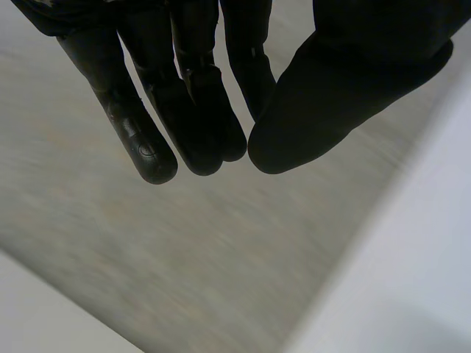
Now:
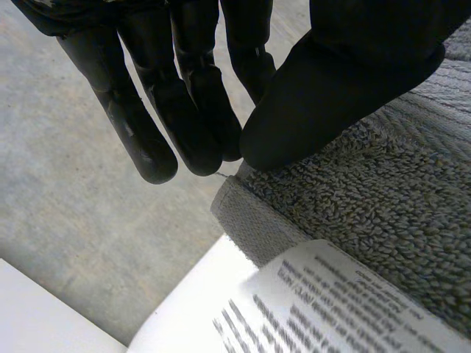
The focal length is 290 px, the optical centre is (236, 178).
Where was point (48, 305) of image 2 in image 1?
out of view
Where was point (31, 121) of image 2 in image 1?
[141, 224]
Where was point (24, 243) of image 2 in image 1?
[144, 326]
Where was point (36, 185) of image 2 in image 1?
[149, 276]
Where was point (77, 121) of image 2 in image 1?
[176, 219]
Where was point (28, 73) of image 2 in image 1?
[136, 187]
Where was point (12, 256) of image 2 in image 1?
[136, 337]
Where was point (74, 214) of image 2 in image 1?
[181, 295]
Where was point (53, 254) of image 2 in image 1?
[167, 332]
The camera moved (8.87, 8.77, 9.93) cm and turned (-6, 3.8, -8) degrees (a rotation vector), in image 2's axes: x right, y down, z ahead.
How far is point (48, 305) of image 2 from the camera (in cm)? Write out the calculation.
Match in image 1: out of view, so can't triangulate
Depth: about 41.5 cm
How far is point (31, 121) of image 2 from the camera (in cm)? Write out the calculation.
Match in image 1: (141, 224)
Lens distortion: small
Corrected for the turn = (141, 224) rotated by (6, -3.8, 8) degrees = (117, 179)
Disparity in x = 117 - 31 = 86 px
Pixels from centre = 117 - 236 = -119 px
Depth = (focal length * move right - pixels from centre * move ahead) / disparity = (290 * 8.87 - (-119) * 9.93) / 86 = (2572.3 - (-1181.67)) / 86 = 3753.97 / 86 = 43.7 cm
